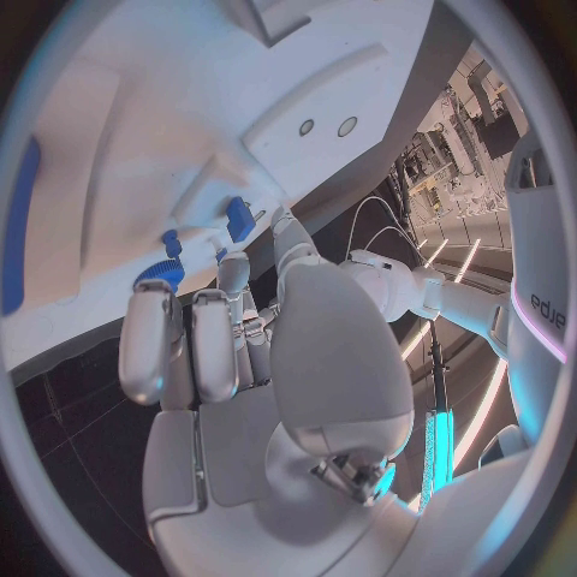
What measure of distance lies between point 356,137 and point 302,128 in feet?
0.30

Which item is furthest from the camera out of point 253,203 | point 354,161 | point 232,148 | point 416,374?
point 416,374

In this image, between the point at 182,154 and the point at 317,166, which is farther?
the point at 317,166

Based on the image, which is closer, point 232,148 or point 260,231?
point 232,148

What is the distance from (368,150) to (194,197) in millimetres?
255

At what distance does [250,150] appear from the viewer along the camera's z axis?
0.304 ft

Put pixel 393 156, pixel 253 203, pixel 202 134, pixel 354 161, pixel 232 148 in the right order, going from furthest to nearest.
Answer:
pixel 393 156 > pixel 354 161 > pixel 253 203 > pixel 232 148 > pixel 202 134

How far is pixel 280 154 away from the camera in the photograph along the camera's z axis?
11.2 centimetres

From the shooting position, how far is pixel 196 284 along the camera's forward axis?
279mm

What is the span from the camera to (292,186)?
0.17 meters

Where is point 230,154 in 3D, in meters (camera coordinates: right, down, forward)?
(-0.036, -0.074, 0.094)

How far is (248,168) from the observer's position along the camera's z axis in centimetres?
11.6

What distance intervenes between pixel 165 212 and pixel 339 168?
0.725 feet

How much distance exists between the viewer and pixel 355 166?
233 millimetres

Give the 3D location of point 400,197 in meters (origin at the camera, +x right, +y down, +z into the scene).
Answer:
(0.486, -0.298, 0.524)

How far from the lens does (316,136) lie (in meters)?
0.11

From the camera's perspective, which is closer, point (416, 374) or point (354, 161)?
point (354, 161)

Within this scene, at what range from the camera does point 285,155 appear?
116 millimetres

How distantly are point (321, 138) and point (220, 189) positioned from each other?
0.309 feet

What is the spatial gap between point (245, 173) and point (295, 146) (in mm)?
44

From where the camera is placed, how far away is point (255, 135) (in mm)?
87

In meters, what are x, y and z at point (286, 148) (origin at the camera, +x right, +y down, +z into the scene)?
(0.003, -0.088, 0.109)

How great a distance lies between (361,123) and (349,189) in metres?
0.24
